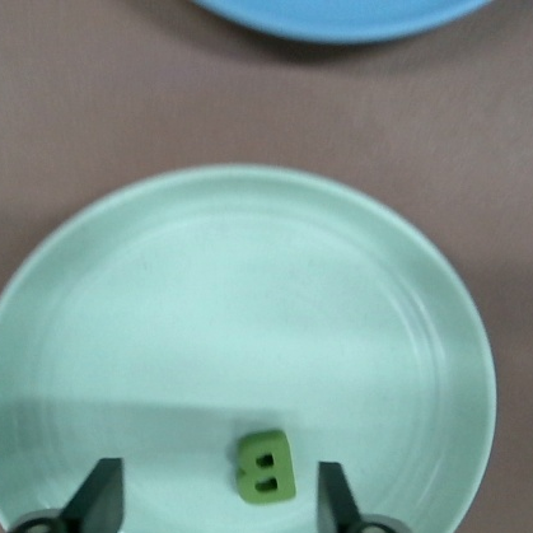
delta to the green plate @ (219, 304) (gripper frame)	Left 0.2cm, then up 6.2cm, then forward 3.4cm.
tool-frame move to the glossy blue plate @ (336, 22)	Right 3.8cm, then up 15.6cm, then forward 0.8cm.
